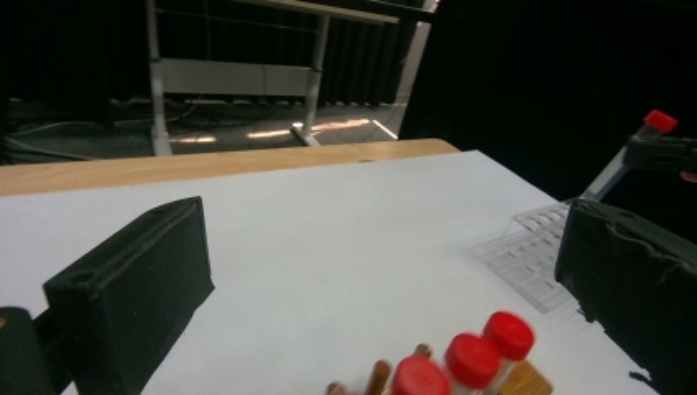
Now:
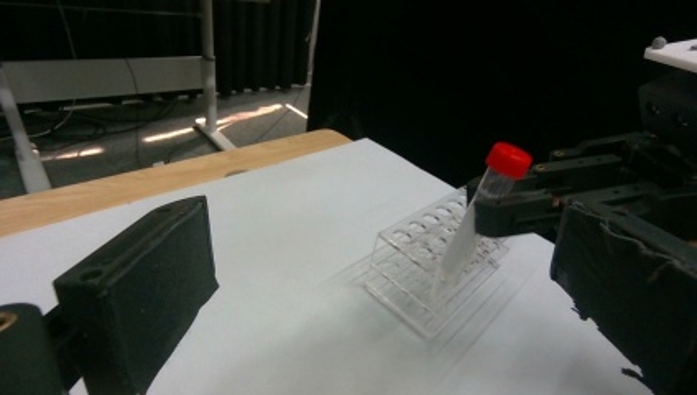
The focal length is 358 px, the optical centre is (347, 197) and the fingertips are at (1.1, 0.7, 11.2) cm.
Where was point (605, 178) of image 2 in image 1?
out of view
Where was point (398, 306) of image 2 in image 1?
[522, 283]
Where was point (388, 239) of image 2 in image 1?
[526, 219]
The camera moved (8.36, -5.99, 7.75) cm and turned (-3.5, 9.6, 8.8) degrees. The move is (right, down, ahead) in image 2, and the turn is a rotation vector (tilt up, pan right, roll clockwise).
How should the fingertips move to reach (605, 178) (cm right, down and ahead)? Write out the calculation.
Match in image 1: out of view, so can't triangulate
Estimated depth ≈ 21.7 cm
Right of the camera ≈ 15.9 cm
Down from the camera ≈ -1.2 cm
Offset = (right, down, depth) − fingertips = (15.9, -1.2, 21.7) − (1.1, 0.7, 11.2) = (14.8, -1.9, 10.5) cm
If I closed now, would that point be between the fingertips? no
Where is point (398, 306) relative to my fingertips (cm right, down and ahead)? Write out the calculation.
Match in image 1: (522, 283)
Lens distortion: small
Without the rotation = (522, 283) rotated by (3.5, -9.6, -8.8) degrees = (460, 234)
Disparity in y = 234 − 306 = -72 px
Pixels from centre = 234 − 197 = 37 px
Depth = (focal length × move down − pixels from centre × move ahead) ÷ disparity = (358 × (-5.99) − 37 × 7.75) ÷ (-72) = (-2144.42 − 286.75) ÷ (-72) = -2431.17 ÷ (-72) = 33.8 cm
Right of the camera = (x − centre x) × depth ÷ focal length = (398 − 347) × 33.8 ÷ 358 = 4.8 cm
Down from the camera = (y − centre y) × depth ÷ focal length = (306 − 197) × 33.8 ÷ 358 = 10.3 cm
Offset = (right, down, depth) − fingertips = (4.8, 10.3, 33.8) − (1.1, 0.7, 11.2) = (3.7, 9.6, 22.6) cm
If I closed now, would that point be between the fingertips? no
